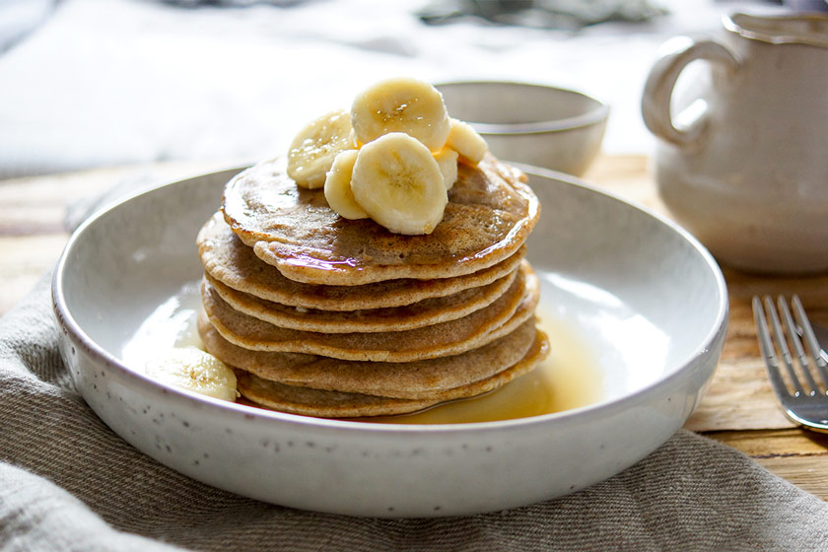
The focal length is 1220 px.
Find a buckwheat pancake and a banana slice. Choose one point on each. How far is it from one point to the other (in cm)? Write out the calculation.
Buckwheat pancake: at (376, 373), depth: about 40.8 cm
Banana slice: at (399, 184), depth: about 39.7 cm
Difference across the image: about 6.2 cm
Depth difference = 40.8 - 39.7 = 1.1 cm
Straight-line distance = sqrt(difference across the image^2 + depth difference^2) = sqrt(6.2^2 + 1.1^2) = 6.3 cm
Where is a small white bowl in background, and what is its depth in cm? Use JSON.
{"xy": [531, 122], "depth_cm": 65.1}
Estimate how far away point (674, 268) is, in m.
0.48
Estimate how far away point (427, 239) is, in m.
0.40
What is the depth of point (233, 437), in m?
0.35
